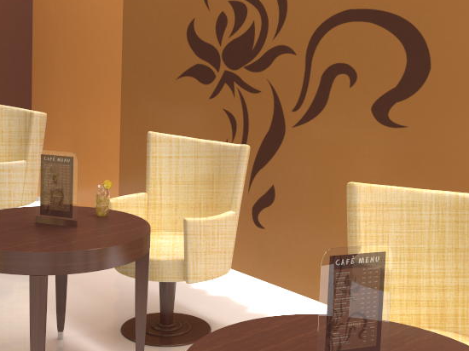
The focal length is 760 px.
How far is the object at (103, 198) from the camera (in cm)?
360.9
